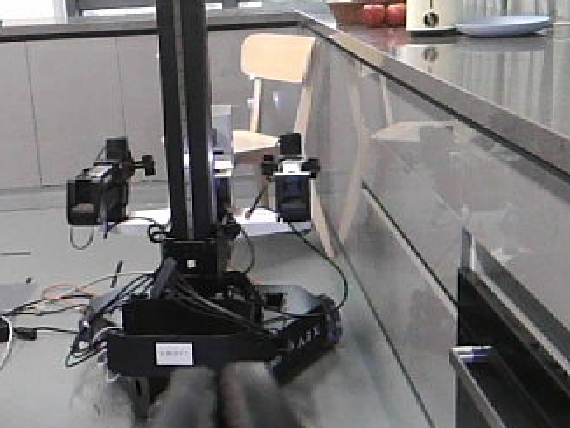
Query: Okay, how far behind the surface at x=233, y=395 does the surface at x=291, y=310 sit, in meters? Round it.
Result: Around 2.2 m deeper.
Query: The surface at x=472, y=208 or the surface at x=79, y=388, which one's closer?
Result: The surface at x=472, y=208 is in front.
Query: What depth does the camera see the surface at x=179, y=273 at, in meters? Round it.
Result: Somewhere near 2.1 m.
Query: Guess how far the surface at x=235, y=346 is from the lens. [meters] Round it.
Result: Around 1.9 m.
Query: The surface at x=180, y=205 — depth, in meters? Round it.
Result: Its depth is about 2.1 m.
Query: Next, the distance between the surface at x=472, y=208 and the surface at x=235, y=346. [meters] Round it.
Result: I'd say 0.7 m.
